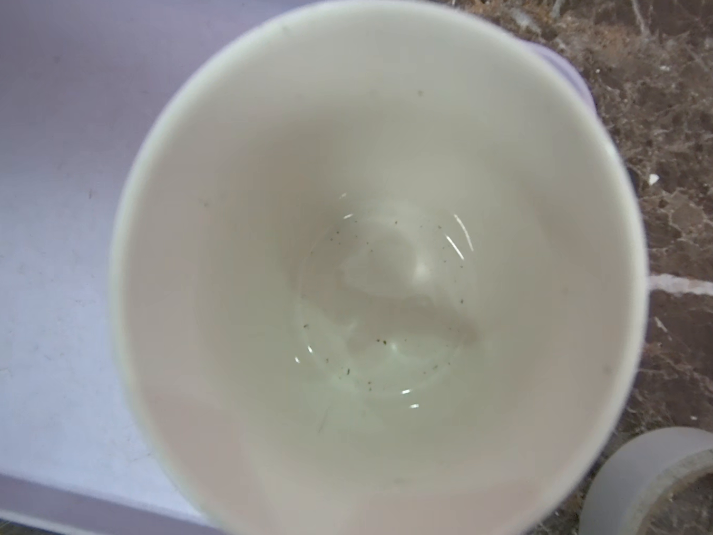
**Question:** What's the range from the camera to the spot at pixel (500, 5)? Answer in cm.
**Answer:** 16.6 centimetres

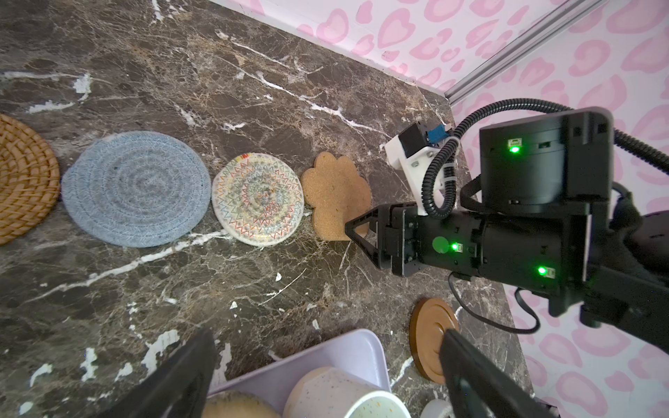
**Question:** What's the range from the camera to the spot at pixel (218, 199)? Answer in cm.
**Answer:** 24.6 centimetres

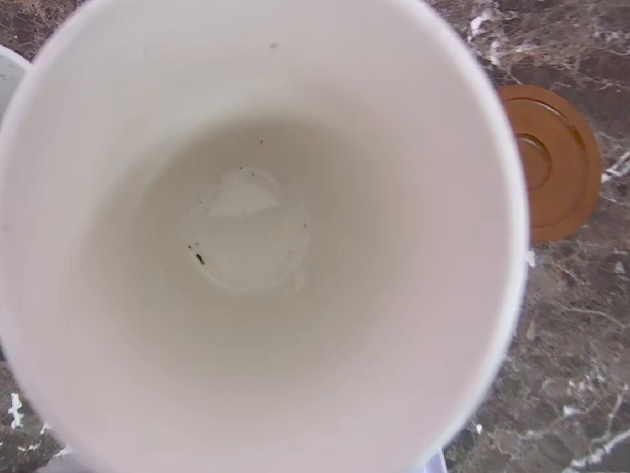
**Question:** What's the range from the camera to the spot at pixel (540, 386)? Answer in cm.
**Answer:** 30.7 centimetres

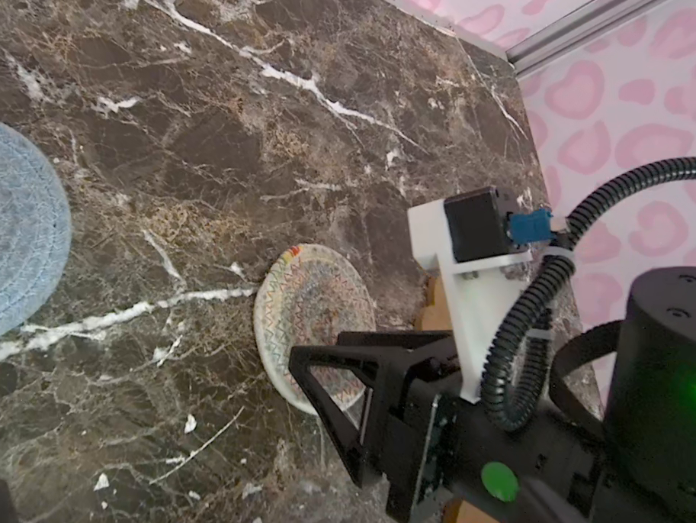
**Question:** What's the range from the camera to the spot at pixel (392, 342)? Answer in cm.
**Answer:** 32.2 centimetres

